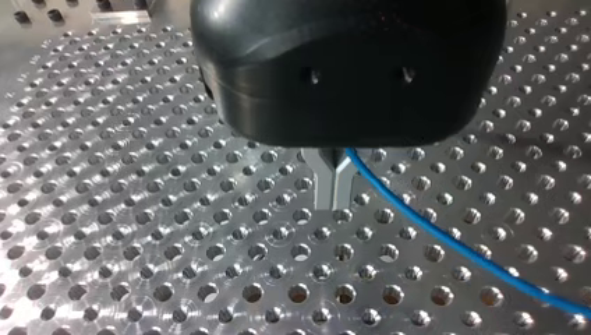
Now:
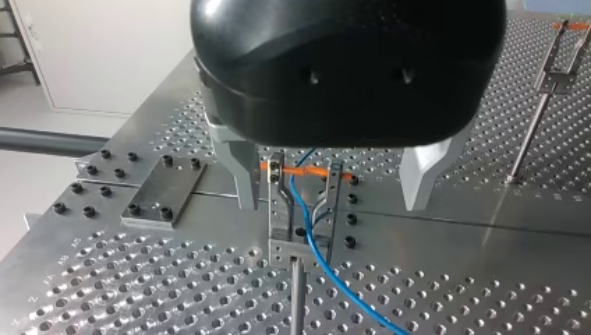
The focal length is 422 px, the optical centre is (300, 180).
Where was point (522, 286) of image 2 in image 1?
[553, 15]
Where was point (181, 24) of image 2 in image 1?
out of view
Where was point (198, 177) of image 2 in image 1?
out of view
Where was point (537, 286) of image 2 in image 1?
[570, 12]
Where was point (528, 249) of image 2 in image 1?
out of view
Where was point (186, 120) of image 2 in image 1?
out of view
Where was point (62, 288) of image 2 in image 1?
[38, 81]
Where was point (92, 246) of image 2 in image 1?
[64, 43]
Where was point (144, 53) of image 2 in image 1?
out of view
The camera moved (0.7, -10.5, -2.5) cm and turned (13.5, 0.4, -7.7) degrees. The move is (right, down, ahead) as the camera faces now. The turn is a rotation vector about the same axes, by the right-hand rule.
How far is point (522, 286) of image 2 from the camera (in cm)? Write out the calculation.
In image 1: (553, 15)
Lens distortion: small
Without the rotation = (553, 15) rotated by (-13.5, -0.4, 7.7) degrees = (548, 154)
Shift in y = 154 - 286 = -132 px
Pixels from centre = 154 - 180 = -26 px
Depth = (focal length × move down - pixels from centre × move ahead) / shift = (422 × (-10.5) - (-26) × (-2.5)) / (-132) = (-4431 - 65) / (-132) = -4496 / (-132) = 34.1 cm
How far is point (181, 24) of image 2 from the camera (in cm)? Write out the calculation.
In image 1: out of view, so can't triangulate
Depth by eye ≈ 156.2 cm
